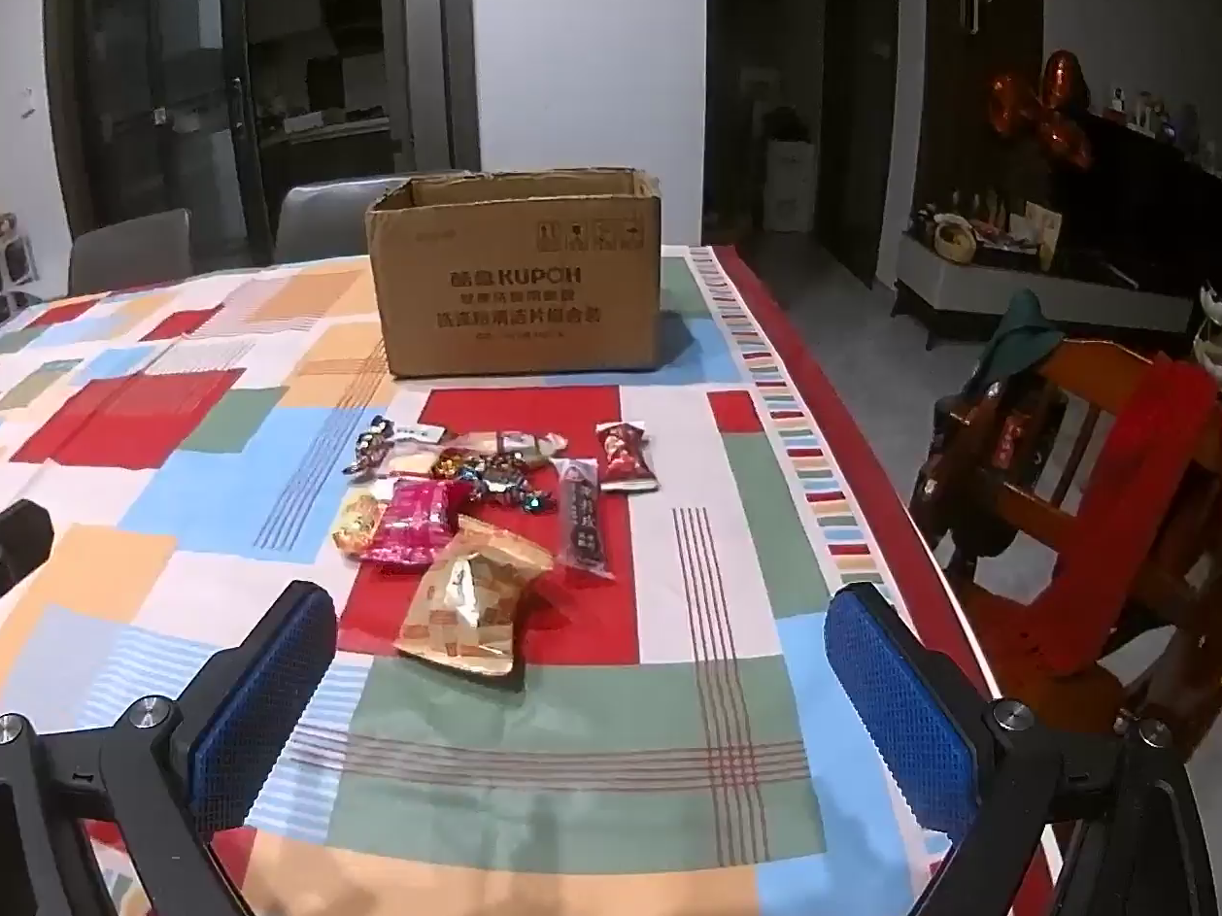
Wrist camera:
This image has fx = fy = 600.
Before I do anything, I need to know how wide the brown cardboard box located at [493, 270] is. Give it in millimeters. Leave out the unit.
227

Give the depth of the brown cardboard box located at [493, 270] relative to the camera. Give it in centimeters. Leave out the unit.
45.6

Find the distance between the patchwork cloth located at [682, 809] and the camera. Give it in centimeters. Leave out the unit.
20.1

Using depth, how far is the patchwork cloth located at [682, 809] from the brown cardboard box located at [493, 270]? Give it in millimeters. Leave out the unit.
386

